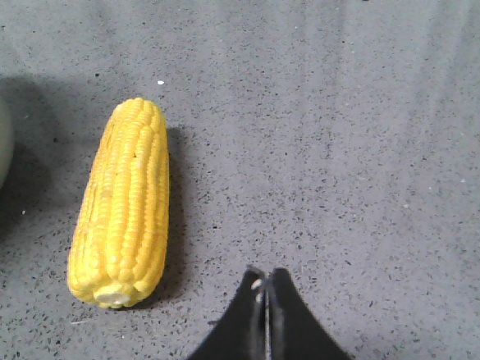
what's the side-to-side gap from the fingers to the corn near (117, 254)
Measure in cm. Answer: left by 7.6 cm
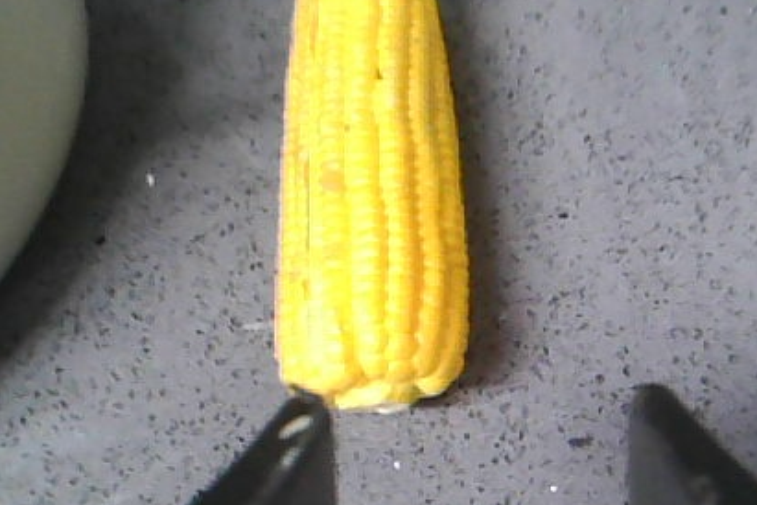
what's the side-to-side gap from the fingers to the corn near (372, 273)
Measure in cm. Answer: left by 2.5 cm
